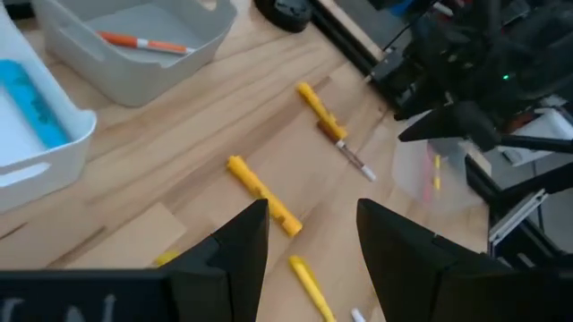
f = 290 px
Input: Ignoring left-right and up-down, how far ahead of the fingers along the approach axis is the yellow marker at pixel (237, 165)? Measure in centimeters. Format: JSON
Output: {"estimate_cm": 23.0}
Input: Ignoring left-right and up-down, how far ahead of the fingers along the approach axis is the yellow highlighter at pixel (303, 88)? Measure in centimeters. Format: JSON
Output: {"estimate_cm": 41.6}
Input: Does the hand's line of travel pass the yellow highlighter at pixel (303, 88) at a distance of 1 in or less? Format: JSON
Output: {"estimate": true}
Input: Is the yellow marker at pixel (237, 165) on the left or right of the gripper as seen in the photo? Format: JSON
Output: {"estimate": "left"}
